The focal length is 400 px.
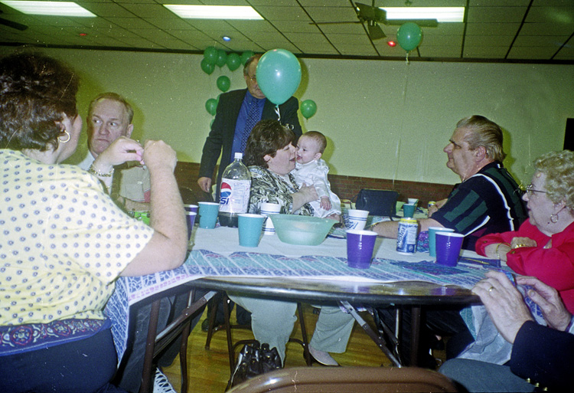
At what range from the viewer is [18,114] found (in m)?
0.91

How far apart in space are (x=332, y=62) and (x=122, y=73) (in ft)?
13.9

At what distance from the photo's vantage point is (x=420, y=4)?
16.0 feet

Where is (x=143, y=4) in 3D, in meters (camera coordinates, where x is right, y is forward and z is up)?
(-1.98, 5.49, 2.64)

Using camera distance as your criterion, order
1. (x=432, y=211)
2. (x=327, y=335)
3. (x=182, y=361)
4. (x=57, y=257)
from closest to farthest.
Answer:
(x=57, y=257) < (x=182, y=361) < (x=327, y=335) < (x=432, y=211)

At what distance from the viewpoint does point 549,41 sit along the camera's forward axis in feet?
18.4

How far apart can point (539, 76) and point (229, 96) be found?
5.67 metres

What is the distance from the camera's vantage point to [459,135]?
2283 millimetres

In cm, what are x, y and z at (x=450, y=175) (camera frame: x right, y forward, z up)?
(283, 689, 36)

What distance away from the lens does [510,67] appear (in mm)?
6613

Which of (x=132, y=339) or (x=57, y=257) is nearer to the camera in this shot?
(x=57, y=257)

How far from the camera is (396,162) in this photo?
279 inches

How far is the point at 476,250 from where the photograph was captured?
1.64 metres

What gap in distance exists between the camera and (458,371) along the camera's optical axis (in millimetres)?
994

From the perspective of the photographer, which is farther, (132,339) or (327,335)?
(327,335)

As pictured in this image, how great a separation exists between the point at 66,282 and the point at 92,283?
56 mm

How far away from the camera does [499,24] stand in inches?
202

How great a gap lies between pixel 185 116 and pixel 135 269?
7.39m

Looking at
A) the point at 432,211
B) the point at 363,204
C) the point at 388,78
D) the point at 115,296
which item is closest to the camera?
the point at 115,296

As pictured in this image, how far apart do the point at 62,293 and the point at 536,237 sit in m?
1.64

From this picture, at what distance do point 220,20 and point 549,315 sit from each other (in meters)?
5.83

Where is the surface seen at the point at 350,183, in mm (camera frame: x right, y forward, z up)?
(1159, 7305, 239)

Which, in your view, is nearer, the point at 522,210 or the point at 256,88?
the point at 522,210
